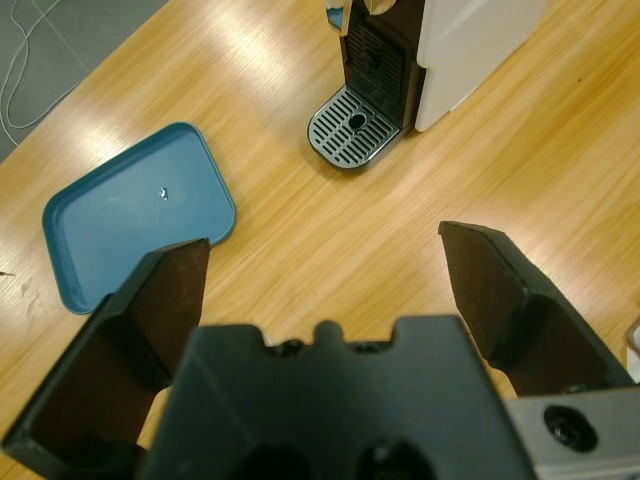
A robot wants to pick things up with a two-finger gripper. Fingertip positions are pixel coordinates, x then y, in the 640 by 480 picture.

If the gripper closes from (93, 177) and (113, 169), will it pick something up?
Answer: No

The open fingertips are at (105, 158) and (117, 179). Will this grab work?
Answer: Yes

